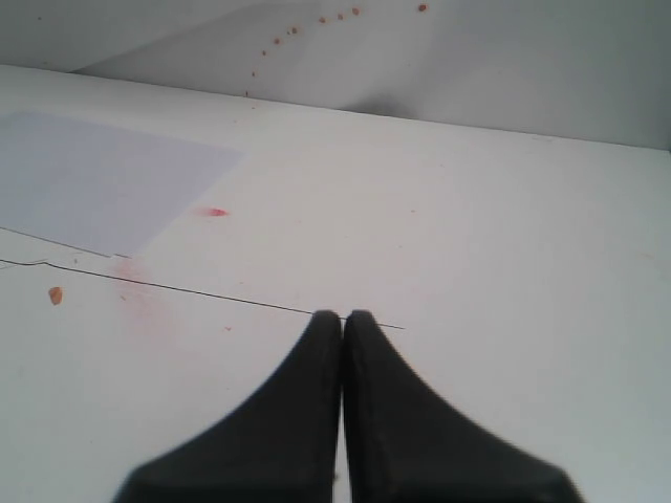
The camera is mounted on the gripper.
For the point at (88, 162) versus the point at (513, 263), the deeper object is the point at (88, 162).
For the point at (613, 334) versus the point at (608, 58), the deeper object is the point at (608, 58).
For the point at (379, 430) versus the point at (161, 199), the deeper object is the point at (161, 199).
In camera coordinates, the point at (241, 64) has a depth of 708mm.
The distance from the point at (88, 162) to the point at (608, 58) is 606mm.
